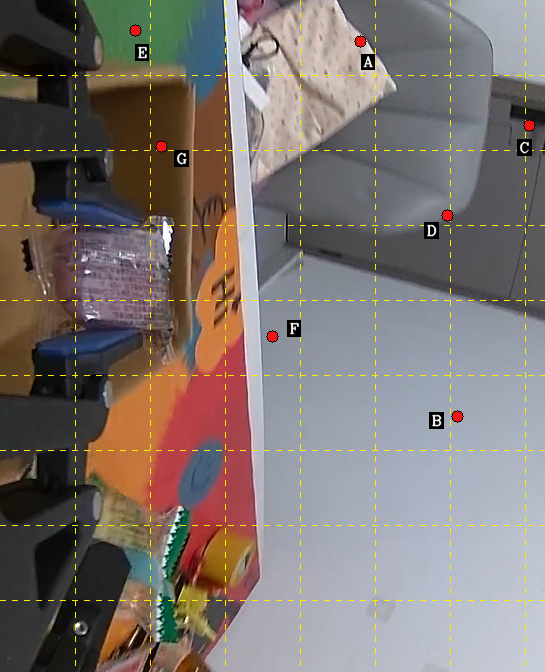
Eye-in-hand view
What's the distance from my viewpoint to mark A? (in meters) 0.79 m
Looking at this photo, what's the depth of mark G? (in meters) 0.24 m
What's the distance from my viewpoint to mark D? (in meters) 0.97 m
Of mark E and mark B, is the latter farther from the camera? yes
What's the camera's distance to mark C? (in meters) 1.49 m
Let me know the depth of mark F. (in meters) 1.78 m
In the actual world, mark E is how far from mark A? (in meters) 0.64 m
